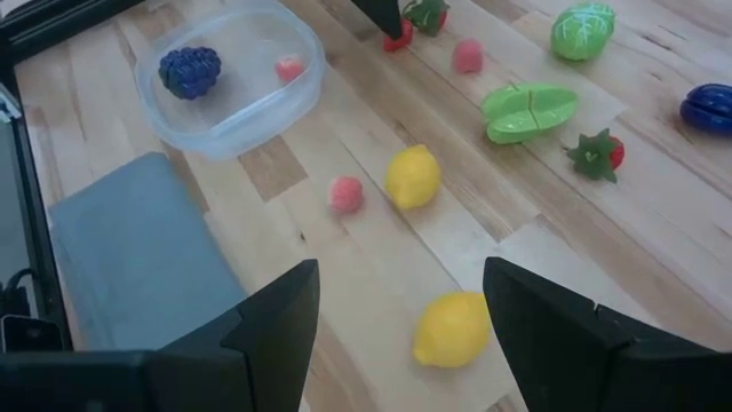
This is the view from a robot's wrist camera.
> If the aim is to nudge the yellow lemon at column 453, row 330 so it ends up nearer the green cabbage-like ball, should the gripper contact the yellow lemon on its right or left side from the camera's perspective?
left
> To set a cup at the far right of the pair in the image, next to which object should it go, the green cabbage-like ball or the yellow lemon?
the green cabbage-like ball
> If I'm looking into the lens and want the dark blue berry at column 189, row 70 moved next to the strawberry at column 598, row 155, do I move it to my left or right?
left
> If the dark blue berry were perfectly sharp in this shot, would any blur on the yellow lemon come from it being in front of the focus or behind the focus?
in front of the focus
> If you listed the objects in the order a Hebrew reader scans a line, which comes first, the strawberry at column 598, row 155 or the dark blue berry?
the strawberry
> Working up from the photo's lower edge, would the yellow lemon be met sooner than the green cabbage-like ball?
yes
